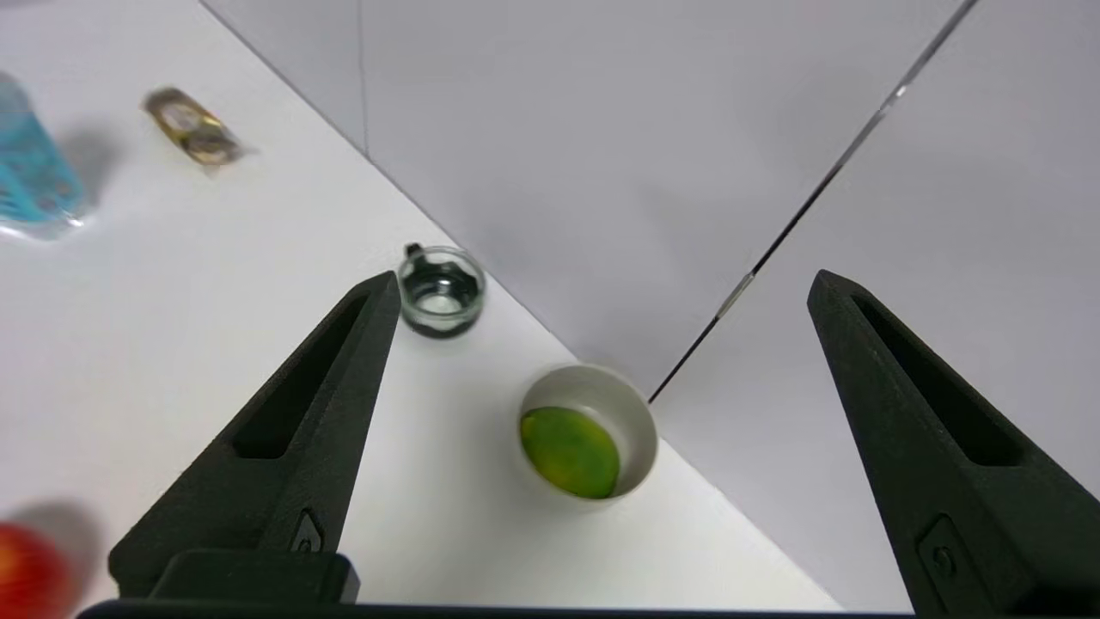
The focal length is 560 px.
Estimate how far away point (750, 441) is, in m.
0.452
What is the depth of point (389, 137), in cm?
59.2
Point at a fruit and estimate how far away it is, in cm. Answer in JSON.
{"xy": [571, 450], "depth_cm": 48.8}
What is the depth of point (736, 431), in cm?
45.7
